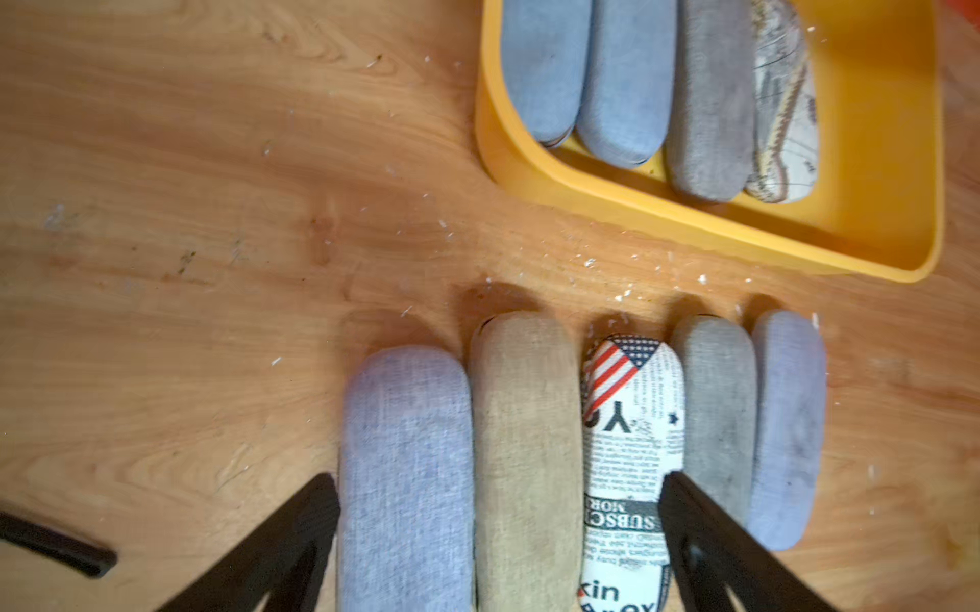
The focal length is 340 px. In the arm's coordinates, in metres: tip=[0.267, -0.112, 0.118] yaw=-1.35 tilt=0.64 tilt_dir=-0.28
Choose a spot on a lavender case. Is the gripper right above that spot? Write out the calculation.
Lavender case: at (408, 477)
Spot straight below the gripper: (442, 422)
Error right in the image ~ -0.016 m
Error up in the image ~ -0.021 m
Image right, in the arm's axes = (cos(yaw), sin(yaw)) = (cos(-1.35), sin(-1.35)) = (0.219, -0.976)
Image up, in the arm's axes = (-sin(yaw), cos(yaw)) = (0.976, 0.219)
Move = error right * image right + error up * image up = -0.016 * (0.219, -0.976) + (-0.021) * (0.976, 0.219) = (-0.024, 0.011) m
Target = tip + move = (0.267, -0.112) + (-0.024, 0.011) = (0.243, -0.101) m
Length of the move = sqrt((-0.024)**2 + 0.011**2) = 0.026 m
Lined up (within 0.02 m)? 0.026 >= 0.02, so no
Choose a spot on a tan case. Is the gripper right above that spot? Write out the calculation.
Tan case: at (524, 450)
Spot straight below the gripper: (442, 422)
Error right in the image ~ 0.041 m
Error up in the image ~ -0.015 m
Image right, in the arm's axes = (cos(yaw), sin(yaw)) = (cos(-1.35), sin(-1.35)) = (0.219, -0.976)
Image up, in the arm's axes = (-sin(yaw), cos(yaw)) = (0.976, 0.219)
Move = error right * image right + error up * image up = 0.041 * (0.219, -0.976) + (-0.015) * (0.976, 0.219) = (-0.006, -0.043) m
Target = tip + move = (0.267, -0.112) + (-0.006, -0.043) = (0.261, -0.155) m
Length of the move = sqrt((-0.006)**2 + (-0.043)**2) = 0.043 m
Lined up (within 0.02 m)? 0.043 >= 0.02, so no
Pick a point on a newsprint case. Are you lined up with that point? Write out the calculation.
Newsprint case: at (630, 440)
Spot straight below the gripper: (442, 422)
Error right in the image ~ 0.109 m
Error up in the image ~ -0.018 m
Image right, in the arm's axes = (cos(yaw), sin(yaw)) = (cos(-1.35), sin(-1.35)) = (0.219, -0.976)
Image up, in the arm's axes = (-sin(yaw), cos(yaw)) = (0.976, 0.219)
Move = error right * image right + error up * image up = 0.109 * (0.219, -0.976) + (-0.018) * (0.976, 0.219) = (0.006, -0.110) m
Target = tip + move = (0.267, -0.112) + (0.006, -0.110) = (0.273, -0.222) m
Length of the move = sqrt(0.006**2 + (-0.110)**2) = 0.110 m
Lined up (within 0.02 m)? 0.110 >= 0.02, so no
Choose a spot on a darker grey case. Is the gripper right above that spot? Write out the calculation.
Darker grey case: at (716, 413)
Spot straight below the gripper: (442, 422)
Error right in the image ~ 0.173 m
Error up in the image ~ -0.008 m, after correcting for the viewing angle (in raw pixels, the point is above the landing spot)
Image right, in the arm's axes = (cos(yaw), sin(yaw)) = (cos(-1.35), sin(-1.35)) = (0.219, -0.976)
Image up, in the arm's axes = (-sin(yaw), cos(yaw)) = (0.976, 0.219)
Move = error right * image right + error up * image up = 0.173 * (0.219, -0.976) + (-0.008) * (0.976, 0.219) = (0.030, -0.171) m
Target = tip + move = (0.267, -0.112) + (0.030, -0.171) = (0.297, -0.283) m
Length of the move = sqrt(0.030**2 + (-0.171)**2) = 0.174 m
Lined up (within 0.02 m)? 0.174 >= 0.02, so no
